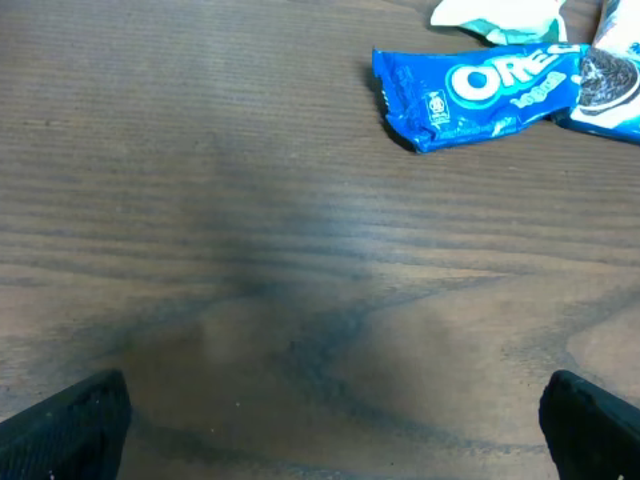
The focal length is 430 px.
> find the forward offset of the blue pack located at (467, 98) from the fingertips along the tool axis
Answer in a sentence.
That'd be 15.5cm.
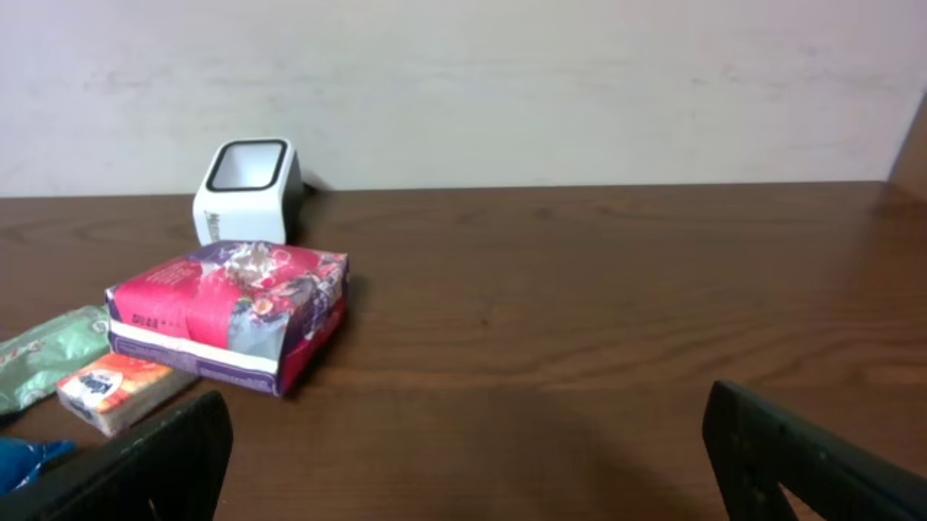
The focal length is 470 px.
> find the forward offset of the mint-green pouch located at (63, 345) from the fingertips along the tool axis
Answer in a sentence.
That'd be 19.8cm.
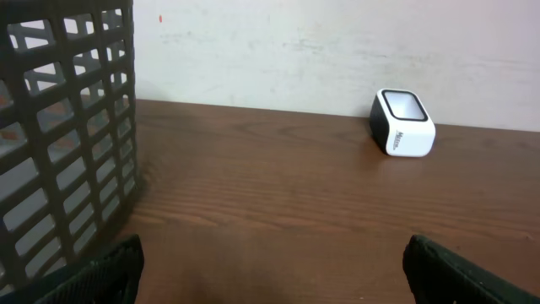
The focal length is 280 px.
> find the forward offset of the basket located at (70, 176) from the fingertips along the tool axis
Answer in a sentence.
That'd be 9.7cm.
